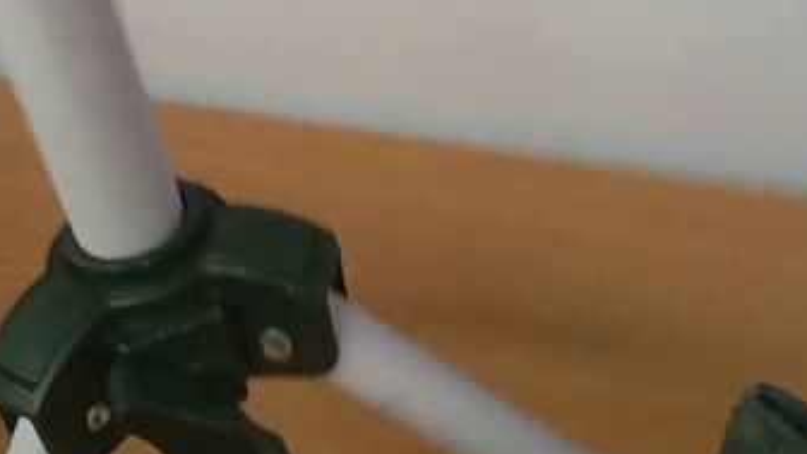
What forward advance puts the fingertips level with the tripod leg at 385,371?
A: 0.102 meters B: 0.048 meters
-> B
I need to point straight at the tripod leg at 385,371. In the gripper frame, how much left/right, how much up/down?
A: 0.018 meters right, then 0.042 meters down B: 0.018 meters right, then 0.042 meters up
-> A
